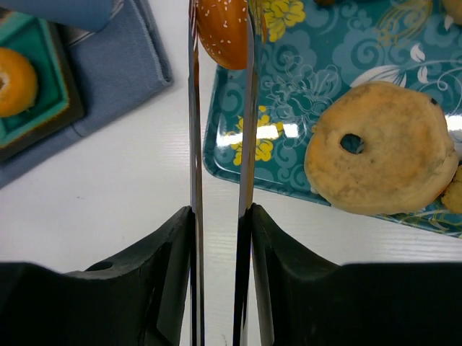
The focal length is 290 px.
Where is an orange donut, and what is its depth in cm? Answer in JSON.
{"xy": [18, 76], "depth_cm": 34.7}
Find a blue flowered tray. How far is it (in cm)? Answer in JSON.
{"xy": [323, 50], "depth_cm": 26.4}
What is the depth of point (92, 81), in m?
0.35
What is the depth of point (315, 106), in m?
0.27
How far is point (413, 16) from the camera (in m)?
0.24
